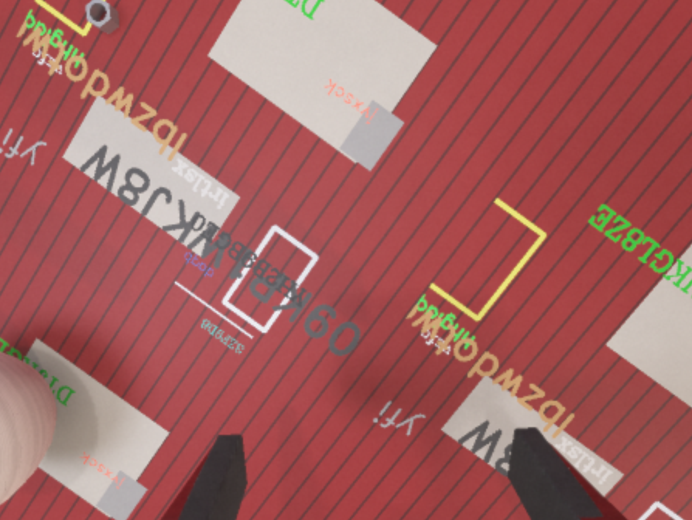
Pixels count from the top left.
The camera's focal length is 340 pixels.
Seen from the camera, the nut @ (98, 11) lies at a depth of 14.6 cm.
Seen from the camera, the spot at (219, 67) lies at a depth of 14.5 cm.
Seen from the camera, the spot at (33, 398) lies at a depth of 13.5 cm.
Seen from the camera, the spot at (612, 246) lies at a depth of 13.4 cm.
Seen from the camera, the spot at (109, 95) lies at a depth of 15.0 cm.
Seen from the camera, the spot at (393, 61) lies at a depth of 13.8 cm.
